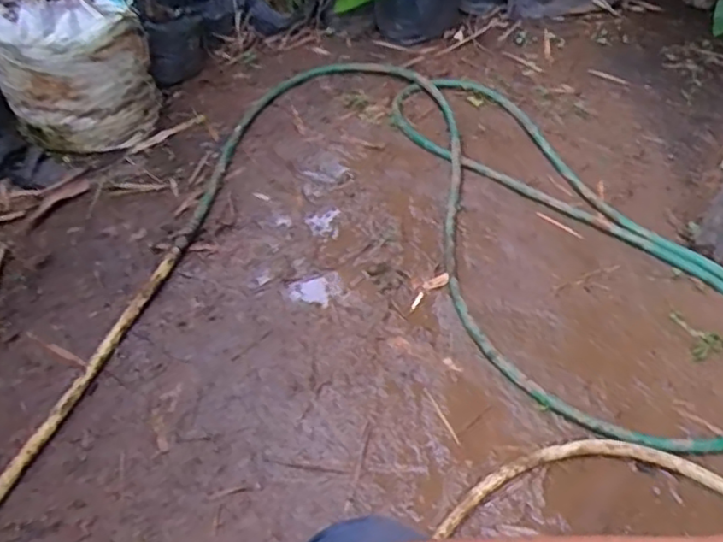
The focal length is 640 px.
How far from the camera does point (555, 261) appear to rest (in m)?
1.272

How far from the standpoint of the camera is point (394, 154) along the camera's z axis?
5.099 ft

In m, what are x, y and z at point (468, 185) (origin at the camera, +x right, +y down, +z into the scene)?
(0.246, -0.196, 1.443)

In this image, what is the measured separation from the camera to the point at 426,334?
1.177 meters

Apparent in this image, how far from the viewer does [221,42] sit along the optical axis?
1.886 meters

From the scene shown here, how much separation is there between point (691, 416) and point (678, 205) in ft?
1.782

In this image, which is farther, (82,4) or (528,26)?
(528,26)

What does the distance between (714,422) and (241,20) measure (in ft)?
5.166

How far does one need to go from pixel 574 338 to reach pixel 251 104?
108.2 cm

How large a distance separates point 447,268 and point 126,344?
0.623 metres

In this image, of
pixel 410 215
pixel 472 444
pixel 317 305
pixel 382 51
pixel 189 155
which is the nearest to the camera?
pixel 472 444

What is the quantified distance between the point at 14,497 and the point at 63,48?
36.14 inches

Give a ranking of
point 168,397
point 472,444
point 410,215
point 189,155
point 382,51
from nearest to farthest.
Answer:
point 472,444
point 168,397
point 410,215
point 189,155
point 382,51

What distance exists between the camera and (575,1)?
81.79 inches

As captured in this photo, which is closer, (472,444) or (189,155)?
(472,444)

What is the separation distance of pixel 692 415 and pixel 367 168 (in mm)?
891

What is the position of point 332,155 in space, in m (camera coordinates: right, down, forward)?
(-0.070, -0.284, 1.576)

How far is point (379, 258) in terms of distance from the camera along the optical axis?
51.63 inches

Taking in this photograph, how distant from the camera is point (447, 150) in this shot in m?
1.521

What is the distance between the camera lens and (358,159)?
1567 mm

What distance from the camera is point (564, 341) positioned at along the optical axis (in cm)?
113.9

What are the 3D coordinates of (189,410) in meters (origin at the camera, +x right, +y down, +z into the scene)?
(-0.289, 0.236, 1.099)

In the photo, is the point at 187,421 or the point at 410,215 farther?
the point at 410,215
